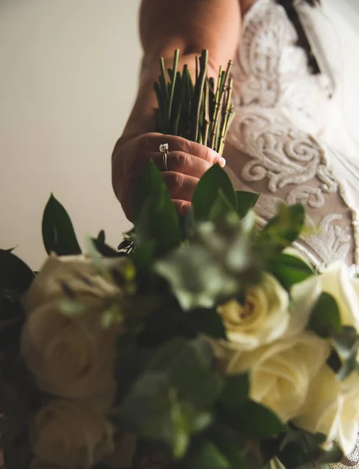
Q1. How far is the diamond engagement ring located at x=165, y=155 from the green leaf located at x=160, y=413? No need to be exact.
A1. Around 11 inches.

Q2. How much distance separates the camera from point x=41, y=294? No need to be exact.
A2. Point x=41, y=294 sits about 14 inches away.

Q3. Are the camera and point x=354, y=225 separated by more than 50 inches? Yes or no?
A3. no

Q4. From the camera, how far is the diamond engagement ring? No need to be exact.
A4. About 22 inches from the camera.

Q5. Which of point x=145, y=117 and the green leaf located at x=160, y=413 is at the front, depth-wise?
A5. That would be the green leaf located at x=160, y=413.

